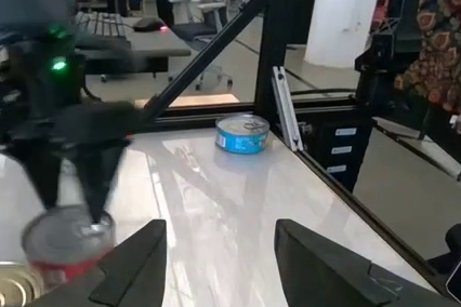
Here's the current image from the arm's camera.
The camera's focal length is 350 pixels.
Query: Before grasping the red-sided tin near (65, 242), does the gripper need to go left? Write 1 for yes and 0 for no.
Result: 1
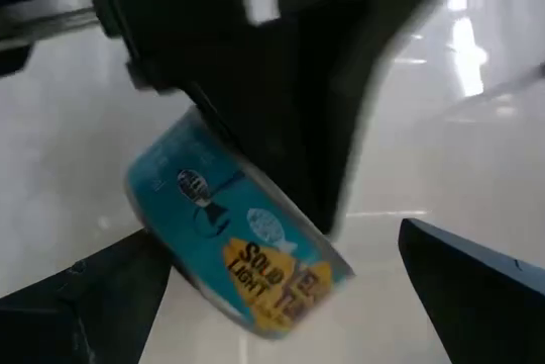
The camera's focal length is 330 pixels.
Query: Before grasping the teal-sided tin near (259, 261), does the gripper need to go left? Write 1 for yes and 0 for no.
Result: 1
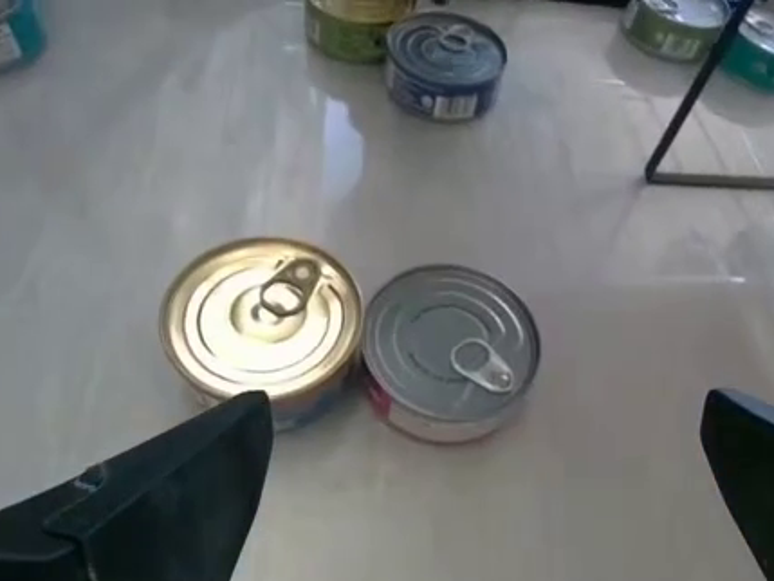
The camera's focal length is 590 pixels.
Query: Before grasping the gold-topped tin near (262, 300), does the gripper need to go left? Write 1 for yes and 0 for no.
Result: 1
